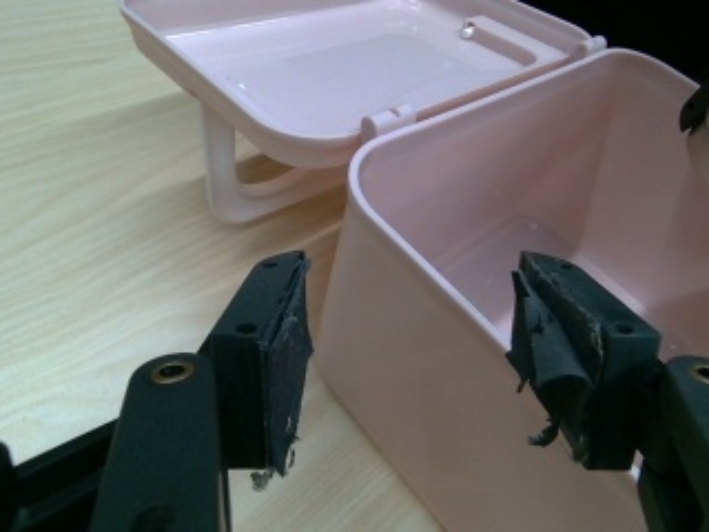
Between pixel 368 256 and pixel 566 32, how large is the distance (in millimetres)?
210

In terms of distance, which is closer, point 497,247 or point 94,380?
point 94,380

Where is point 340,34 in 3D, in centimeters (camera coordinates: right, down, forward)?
(-0.8, -14.0, 28.8)

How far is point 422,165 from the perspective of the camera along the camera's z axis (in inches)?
7.92

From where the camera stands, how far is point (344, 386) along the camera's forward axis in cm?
21.8

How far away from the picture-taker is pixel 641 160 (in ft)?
0.890

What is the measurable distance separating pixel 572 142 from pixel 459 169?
0.341 ft

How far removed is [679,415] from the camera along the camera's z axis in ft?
0.201

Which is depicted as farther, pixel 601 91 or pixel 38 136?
pixel 38 136

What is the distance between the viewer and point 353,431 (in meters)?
0.229

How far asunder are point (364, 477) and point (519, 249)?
183 millimetres

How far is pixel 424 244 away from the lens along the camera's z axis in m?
0.265

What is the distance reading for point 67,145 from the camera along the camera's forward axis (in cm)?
30.1

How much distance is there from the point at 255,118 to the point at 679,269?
0.258 metres

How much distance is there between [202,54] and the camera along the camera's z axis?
245 millimetres

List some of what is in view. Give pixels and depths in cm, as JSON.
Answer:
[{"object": "pink box", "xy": [479, 322], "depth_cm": 11.4}, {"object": "open lid", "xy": [346, 67], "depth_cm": 26.5}]

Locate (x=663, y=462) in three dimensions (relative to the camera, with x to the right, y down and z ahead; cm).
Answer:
(4.4, 2.8, 6.7)

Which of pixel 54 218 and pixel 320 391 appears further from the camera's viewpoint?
pixel 54 218
